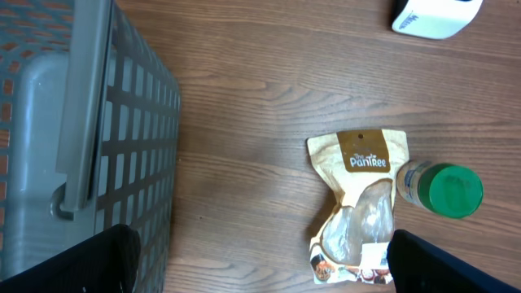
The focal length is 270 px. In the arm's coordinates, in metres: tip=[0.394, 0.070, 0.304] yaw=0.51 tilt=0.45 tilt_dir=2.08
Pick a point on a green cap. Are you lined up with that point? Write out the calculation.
Green cap: pixel (451, 185)
Spot straight below the gripper: (260, 167)
Gap right in the image ≈ 0.233 m
Gap up in the image ≈ -0.013 m
Image right, in the arm's axes = (cos(yaw), sin(yaw)) = (cos(0.51), sin(0.51)) = (0.873, 0.488)
Image up, in the arm's axes = (-sin(yaw), cos(yaw)) = (-0.488, 0.873)
Move = gap right × image right + gap up × image up = 0.233 × (0.873, 0.488) + (-0.013) × (-0.488, 0.873) = (0.210, 0.102) m
Target = tip + move = (0.394, 0.070) + (0.210, 0.102) = (0.604, 0.172) m
Distance to move = √(0.210² + 0.102²) = 0.233 m
Lined up (within 0.02 m)? 0.233 ≥ 0.02, so no
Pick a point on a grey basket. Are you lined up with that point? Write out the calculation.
Grey basket: pixel (91, 100)
Spot straight below the gripper: (260, 167)
Gap right in the image ≈ -0.081 m
Gap up in the image ≈ 0.056 m
Image right, in the arm's axes = (cos(yaw), sin(yaw)) = (cos(0.51), sin(0.51)) = (0.873, 0.488)
Image up, in the arm's axes = (-sin(yaw), cos(yaw)) = (-0.488, 0.873)
Move = gap right × image right + gap up × image up = -0.081 × (0.873, 0.488) + 0.056 × (-0.488, 0.873) = (-0.098, 0.009) m
Target = tip + move = (0.394, 0.070) + (-0.098, 0.009) = (0.296, 0.079) m
Distance to move = √((-0.098)² + 0.009²) = 0.098 m
Lined up (within 0.02 m)? 0.098 ≥ 0.02, so no
